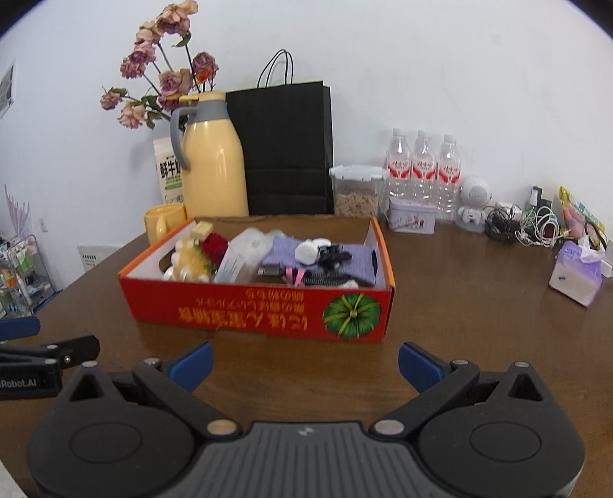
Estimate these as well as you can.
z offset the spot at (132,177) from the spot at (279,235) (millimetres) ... 417
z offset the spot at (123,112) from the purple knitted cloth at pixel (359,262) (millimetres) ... 121
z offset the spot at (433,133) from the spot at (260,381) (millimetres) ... 327
